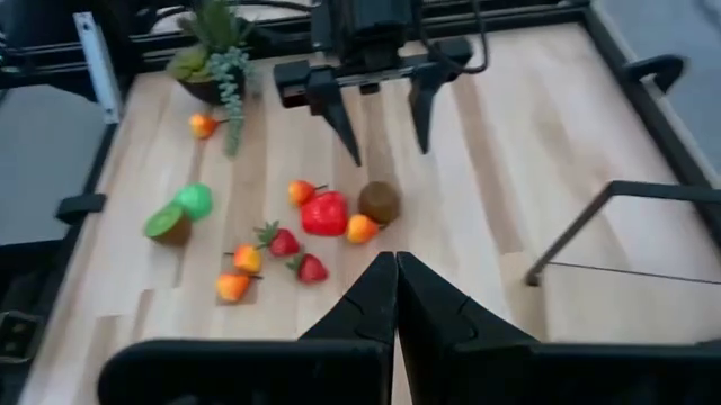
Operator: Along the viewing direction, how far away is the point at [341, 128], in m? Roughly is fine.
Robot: ~0.33 m
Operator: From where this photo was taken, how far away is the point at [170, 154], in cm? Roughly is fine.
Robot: ~51 cm
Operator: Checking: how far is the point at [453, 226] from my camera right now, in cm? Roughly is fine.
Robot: ~42 cm
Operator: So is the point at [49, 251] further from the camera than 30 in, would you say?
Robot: No
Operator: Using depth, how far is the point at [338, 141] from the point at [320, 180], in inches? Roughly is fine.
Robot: ~3 in
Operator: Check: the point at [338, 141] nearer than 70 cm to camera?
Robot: Yes
